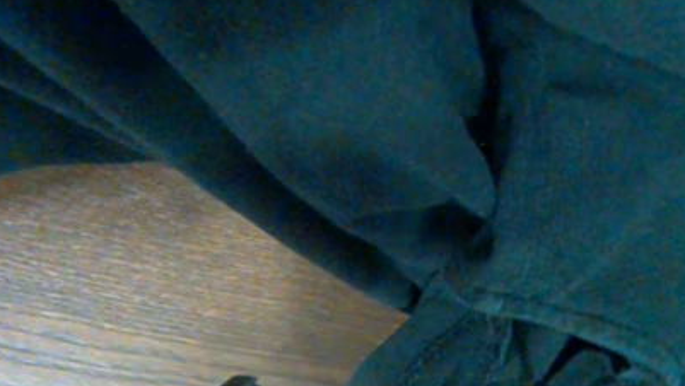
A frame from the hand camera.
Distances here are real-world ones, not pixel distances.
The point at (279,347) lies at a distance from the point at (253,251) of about 3.8 centimetres.
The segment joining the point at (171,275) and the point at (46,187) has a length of 6.3 centimetres.
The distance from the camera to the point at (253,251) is 21.8 centimetres.
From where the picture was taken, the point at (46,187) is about 22.9 centimetres away.
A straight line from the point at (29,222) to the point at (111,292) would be 4.4 centimetres long.
